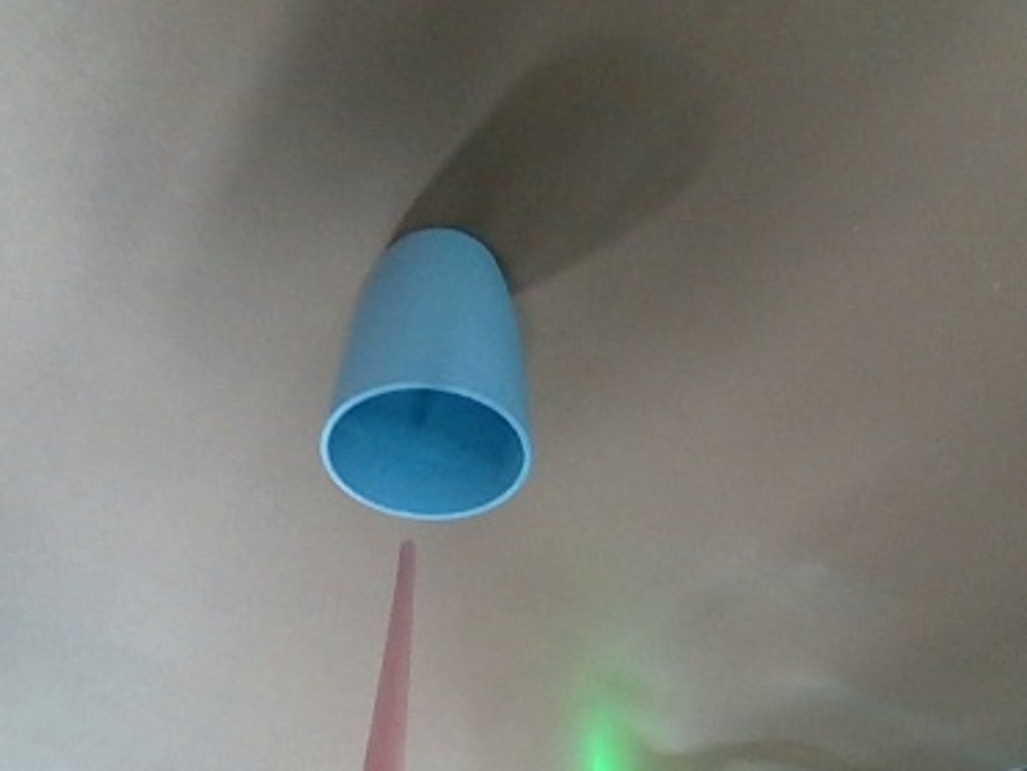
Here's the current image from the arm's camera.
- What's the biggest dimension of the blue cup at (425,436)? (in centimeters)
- Around 11.7 centimeters.
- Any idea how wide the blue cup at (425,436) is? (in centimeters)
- Around 6.7 centimeters.
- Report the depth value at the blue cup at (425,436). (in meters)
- Around 0.434 meters.
